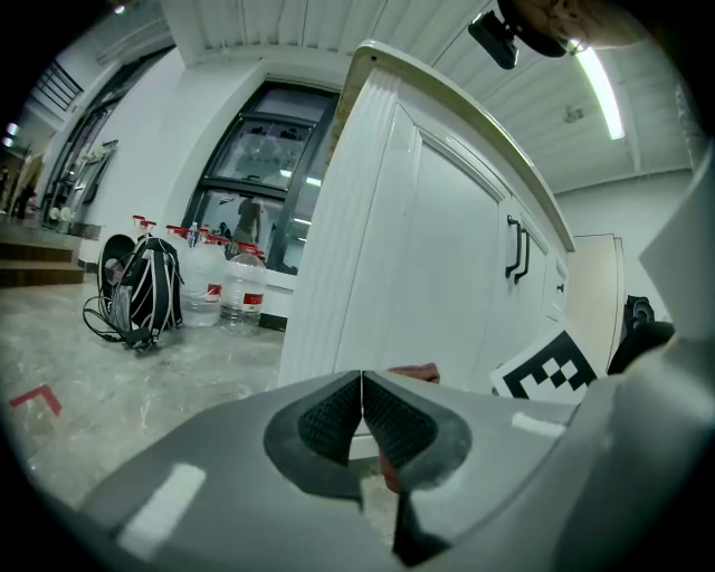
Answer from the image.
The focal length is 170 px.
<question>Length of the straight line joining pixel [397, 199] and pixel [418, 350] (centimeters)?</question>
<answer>It's about 17.5 cm.</answer>
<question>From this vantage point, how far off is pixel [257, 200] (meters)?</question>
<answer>Approximately 1.235 m.</answer>
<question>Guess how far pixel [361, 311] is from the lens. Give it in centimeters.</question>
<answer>Roughly 16.1 cm.</answer>
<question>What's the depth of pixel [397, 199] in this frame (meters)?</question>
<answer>Roughly 0.167 m.</answer>
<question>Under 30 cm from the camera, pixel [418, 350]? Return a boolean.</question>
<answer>true</answer>
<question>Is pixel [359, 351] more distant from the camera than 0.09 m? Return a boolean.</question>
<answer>true</answer>
